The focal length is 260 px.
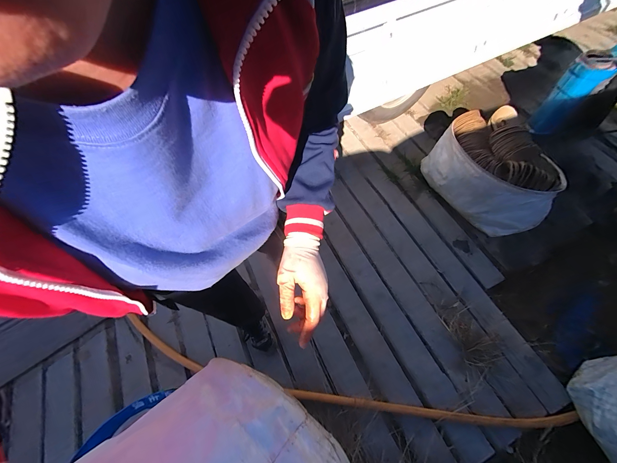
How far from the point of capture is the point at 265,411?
0.36 metres

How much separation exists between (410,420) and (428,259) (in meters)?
0.72

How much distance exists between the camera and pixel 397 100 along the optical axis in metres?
1.68

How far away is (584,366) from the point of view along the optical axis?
42.50 inches

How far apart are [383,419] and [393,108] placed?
1709mm

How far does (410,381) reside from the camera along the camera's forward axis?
3.550 ft

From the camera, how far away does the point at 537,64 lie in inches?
74.97

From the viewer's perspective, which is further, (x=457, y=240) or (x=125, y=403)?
(x=457, y=240)

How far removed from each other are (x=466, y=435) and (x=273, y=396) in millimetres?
1026

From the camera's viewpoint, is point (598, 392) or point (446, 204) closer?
point (598, 392)

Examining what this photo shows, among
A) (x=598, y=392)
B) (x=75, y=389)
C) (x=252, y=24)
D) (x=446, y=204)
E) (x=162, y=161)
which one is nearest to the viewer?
(x=252, y=24)

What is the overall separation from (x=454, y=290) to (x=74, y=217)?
142.5 cm

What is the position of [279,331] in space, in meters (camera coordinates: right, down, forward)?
(-0.133, 0.458, 1.197)

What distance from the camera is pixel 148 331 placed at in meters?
1.19

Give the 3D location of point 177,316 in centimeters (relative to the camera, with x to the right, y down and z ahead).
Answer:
(-62.2, 40.3, 123.9)

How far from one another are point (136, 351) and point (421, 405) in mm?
1228

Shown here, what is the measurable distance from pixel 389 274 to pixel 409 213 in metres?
0.38

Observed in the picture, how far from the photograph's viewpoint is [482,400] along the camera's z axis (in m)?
1.04

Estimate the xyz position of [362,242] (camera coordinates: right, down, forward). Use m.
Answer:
(0.297, 0.058, 1.432)

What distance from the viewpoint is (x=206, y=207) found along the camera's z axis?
23.7cm

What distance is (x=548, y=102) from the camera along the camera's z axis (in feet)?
5.41

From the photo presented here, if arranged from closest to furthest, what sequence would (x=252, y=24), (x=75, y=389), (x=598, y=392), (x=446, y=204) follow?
(x=252, y=24)
(x=598, y=392)
(x=75, y=389)
(x=446, y=204)
